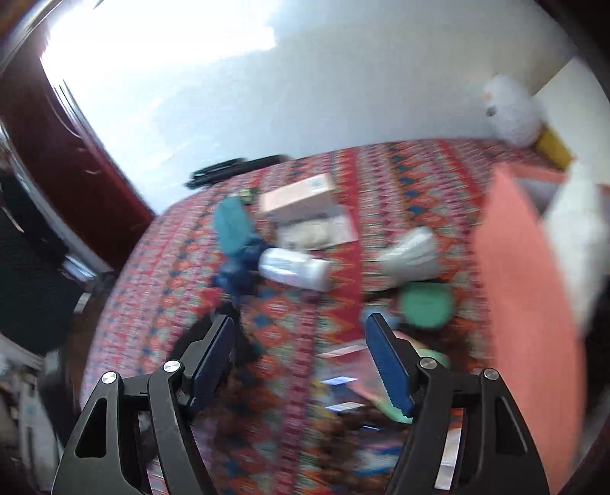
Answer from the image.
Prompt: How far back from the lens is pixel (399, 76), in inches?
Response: Somewhere near 15.1 inches.

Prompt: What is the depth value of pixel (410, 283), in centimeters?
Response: 24.6 centimeters.

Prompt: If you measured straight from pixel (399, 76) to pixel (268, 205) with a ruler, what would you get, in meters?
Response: Around 0.439 meters.

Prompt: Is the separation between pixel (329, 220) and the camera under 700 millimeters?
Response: yes

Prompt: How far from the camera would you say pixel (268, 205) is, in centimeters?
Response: Pixel (268, 205) sits about 38.0 centimeters away.

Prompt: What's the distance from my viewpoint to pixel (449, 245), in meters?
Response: That's 0.267 meters.

